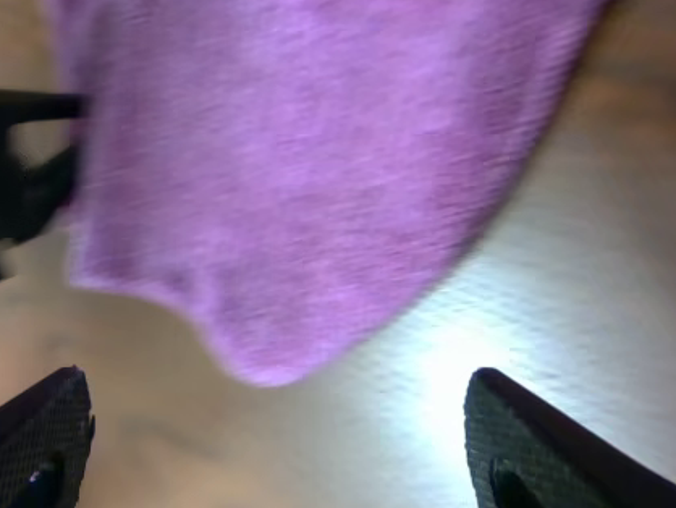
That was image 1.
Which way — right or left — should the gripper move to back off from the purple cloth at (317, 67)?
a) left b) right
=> a
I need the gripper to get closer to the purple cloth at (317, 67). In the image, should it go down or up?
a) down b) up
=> b
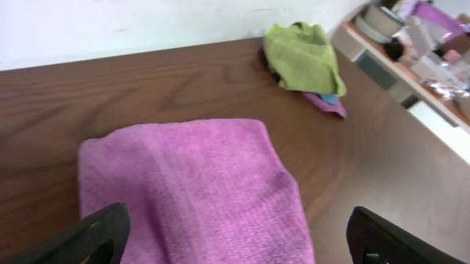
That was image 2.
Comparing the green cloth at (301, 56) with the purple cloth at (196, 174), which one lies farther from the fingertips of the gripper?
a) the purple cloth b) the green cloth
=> b
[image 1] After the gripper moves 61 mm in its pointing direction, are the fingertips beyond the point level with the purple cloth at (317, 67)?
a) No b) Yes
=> a
